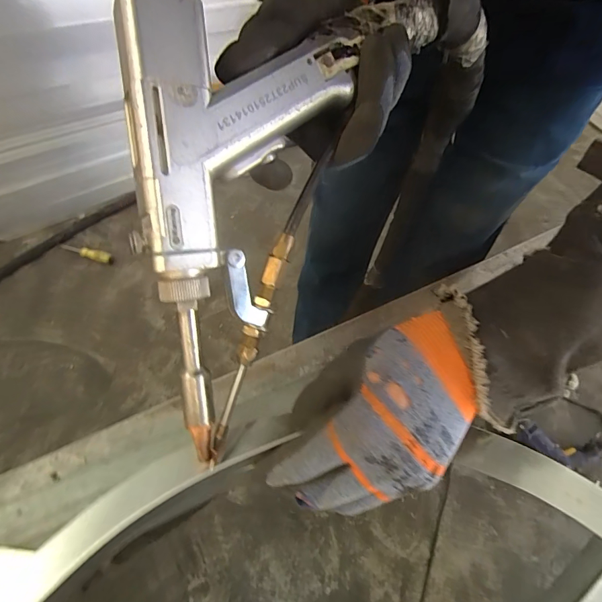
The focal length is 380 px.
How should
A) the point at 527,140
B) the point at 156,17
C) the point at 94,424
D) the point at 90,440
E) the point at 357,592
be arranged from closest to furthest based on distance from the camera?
1. the point at 156,17
2. the point at 90,440
3. the point at 527,140
4. the point at 357,592
5. the point at 94,424

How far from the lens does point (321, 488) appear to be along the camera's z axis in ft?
0.688

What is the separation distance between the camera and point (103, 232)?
1313mm

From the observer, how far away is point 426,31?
10.55 inches

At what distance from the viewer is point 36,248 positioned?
125.9 cm

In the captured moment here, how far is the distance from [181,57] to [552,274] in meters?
0.220

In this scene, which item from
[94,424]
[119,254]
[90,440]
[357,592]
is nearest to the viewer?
[90,440]

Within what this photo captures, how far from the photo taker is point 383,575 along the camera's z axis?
2.489 feet

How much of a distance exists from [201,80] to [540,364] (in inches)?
8.97

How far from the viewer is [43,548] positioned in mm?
205

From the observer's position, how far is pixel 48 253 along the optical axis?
124.7 centimetres

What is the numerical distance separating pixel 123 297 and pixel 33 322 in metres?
0.243

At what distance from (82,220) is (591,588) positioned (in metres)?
1.528

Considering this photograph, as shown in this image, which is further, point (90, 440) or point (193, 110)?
point (90, 440)

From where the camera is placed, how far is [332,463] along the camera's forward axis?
0.199 meters

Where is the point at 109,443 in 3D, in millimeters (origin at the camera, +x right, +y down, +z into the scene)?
(-177, 132, 356)

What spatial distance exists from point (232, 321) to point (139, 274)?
344mm

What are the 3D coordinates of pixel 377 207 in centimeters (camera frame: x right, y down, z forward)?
(12.8, -15.5, 63.9)

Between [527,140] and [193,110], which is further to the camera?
[527,140]

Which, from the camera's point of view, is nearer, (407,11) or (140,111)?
(140,111)

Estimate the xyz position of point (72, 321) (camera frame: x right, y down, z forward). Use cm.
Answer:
(-64.6, 5.8, 108.5)

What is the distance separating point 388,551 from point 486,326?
766 mm

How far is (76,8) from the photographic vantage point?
127.4 cm
